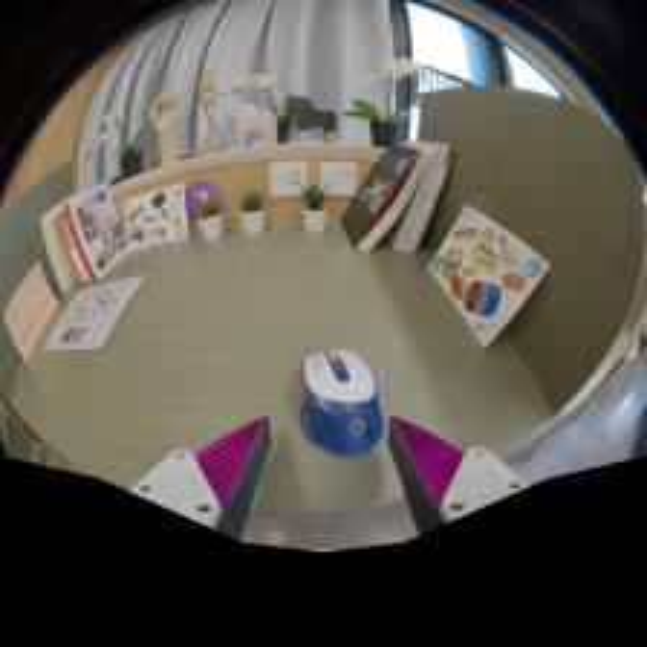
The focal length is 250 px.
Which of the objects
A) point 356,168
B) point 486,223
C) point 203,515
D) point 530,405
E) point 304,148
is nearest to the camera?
point 203,515

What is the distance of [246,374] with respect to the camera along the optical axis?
0.258 m

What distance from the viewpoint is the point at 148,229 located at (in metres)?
0.524

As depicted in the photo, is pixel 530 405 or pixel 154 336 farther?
pixel 154 336

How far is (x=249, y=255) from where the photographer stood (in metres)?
0.466

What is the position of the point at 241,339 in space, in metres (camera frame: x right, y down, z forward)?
(-0.101, 0.020, 0.296)

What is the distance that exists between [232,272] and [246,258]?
0.054 meters

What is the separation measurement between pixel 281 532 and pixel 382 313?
0.765 meters

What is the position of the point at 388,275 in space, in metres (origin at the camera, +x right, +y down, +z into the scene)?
(0.110, -0.080, 0.417)

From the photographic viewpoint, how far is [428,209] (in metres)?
0.433

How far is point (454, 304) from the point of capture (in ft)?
1.188

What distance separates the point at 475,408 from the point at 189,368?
32.1cm

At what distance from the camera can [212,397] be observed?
0.233 m

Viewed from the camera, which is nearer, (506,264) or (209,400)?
(209,400)

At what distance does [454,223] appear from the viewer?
16.20 inches

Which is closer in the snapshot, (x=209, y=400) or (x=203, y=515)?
(x=203, y=515)

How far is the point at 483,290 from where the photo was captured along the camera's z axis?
31.1 centimetres

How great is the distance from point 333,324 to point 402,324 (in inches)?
3.62

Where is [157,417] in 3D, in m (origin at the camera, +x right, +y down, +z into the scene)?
(-0.172, 0.098, 0.205)

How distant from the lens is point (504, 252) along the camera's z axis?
28.1cm

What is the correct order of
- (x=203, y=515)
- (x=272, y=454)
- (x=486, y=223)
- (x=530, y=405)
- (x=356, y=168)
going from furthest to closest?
(x=356, y=168) > (x=486, y=223) > (x=530, y=405) > (x=272, y=454) > (x=203, y=515)

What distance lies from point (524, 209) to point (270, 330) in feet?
1.269

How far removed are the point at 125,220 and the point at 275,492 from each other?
74.4 centimetres
